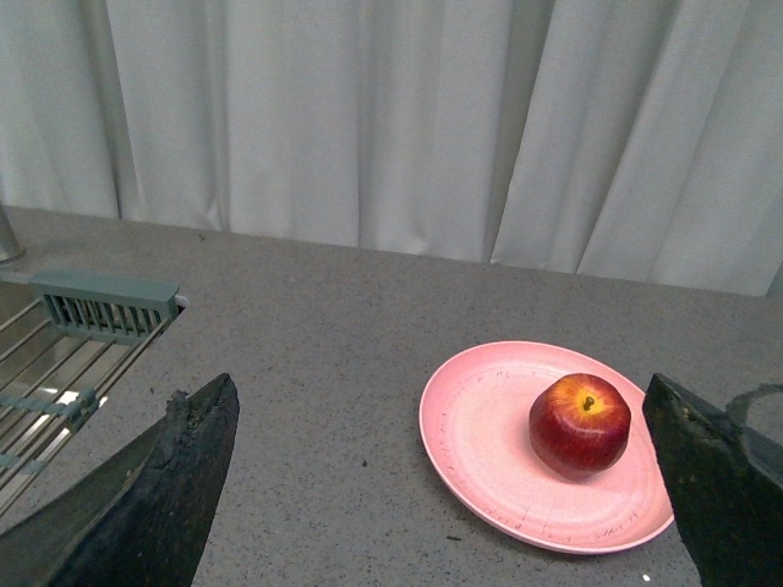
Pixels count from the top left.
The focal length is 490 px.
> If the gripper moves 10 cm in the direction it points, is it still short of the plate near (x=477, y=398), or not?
yep
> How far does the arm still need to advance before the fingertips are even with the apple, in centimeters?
20.5
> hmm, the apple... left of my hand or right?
right
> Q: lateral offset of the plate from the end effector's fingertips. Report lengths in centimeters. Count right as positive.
7.7
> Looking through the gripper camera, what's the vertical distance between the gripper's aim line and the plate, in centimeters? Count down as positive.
25.9
